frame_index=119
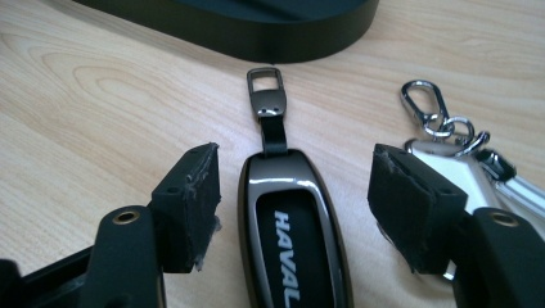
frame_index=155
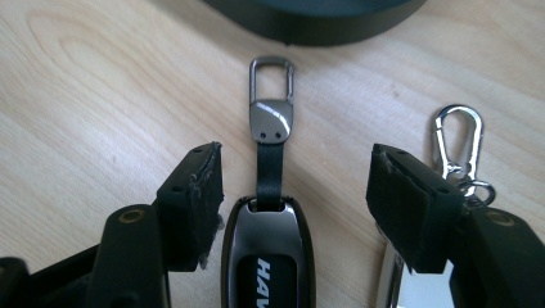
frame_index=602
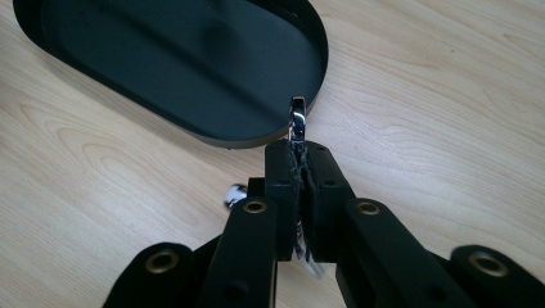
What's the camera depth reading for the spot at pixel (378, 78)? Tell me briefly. Estimated at 25.4cm.
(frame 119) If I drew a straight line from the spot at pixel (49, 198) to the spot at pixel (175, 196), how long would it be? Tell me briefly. Straight line: 11.1cm.
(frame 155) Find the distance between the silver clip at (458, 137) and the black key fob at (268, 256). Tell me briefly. My estimate is 10.8cm.
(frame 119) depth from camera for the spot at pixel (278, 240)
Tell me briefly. Approximately 10.7cm.
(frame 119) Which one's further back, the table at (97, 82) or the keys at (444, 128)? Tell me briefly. Farther: the table
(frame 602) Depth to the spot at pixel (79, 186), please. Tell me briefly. Estimated at 23.9cm.
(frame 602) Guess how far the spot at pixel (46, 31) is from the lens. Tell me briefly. Roughly 27.0cm from the viewpoint.
